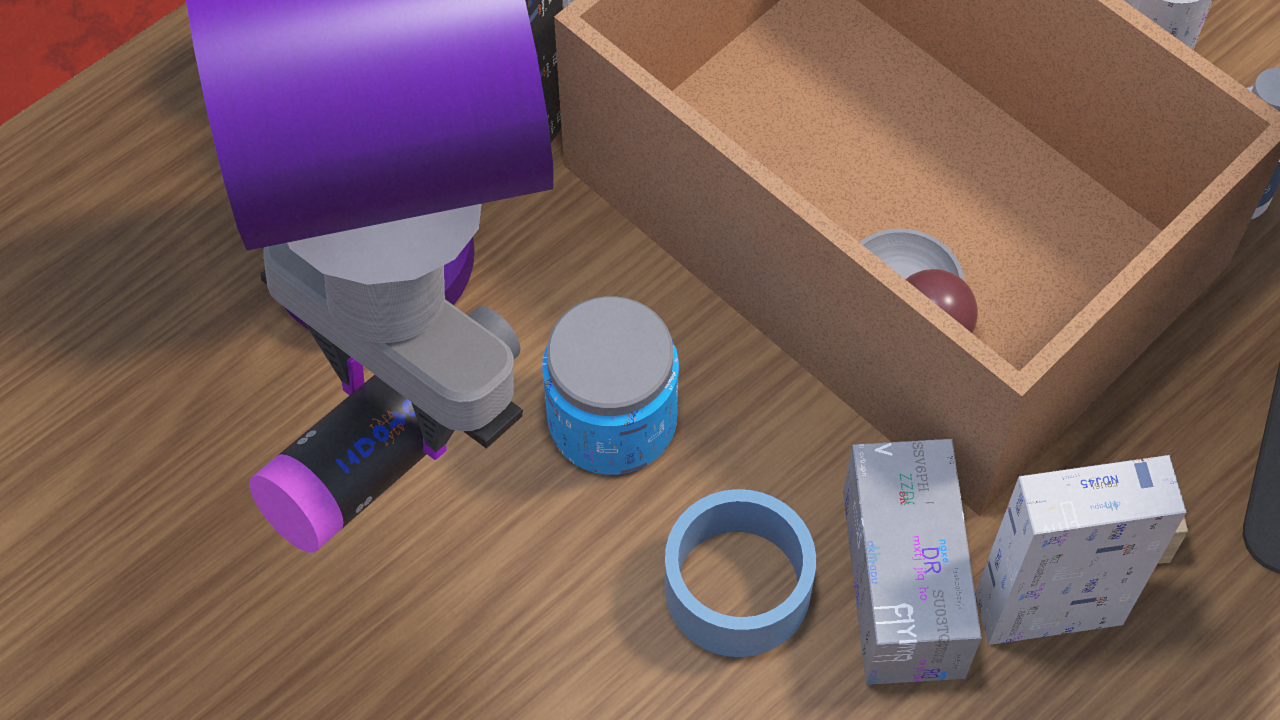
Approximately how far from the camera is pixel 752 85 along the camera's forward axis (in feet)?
4.864

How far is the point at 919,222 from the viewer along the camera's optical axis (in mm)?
1428

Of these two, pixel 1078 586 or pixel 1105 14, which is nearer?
pixel 1078 586

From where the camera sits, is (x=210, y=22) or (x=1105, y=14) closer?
(x=210, y=22)

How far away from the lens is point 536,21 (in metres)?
1.330

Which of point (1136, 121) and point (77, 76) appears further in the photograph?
point (77, 76)

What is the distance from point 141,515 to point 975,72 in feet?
2.120

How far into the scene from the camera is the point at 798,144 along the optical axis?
1459mm

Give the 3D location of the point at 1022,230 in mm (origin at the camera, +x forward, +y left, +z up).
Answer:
(1425, -262, 89)

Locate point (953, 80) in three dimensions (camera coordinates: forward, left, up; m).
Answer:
(1.484, -0.224, 0.199)

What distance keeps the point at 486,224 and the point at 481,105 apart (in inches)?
27.71

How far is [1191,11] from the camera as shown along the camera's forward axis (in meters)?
1.417

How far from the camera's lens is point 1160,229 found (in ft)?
4.675

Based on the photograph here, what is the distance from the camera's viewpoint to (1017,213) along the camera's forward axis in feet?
4.697

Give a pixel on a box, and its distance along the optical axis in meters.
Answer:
(1078,548), 1.163 meters

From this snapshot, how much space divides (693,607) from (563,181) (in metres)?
0.348

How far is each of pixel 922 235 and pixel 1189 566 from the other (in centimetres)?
28.0

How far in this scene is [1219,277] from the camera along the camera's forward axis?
4.628ft
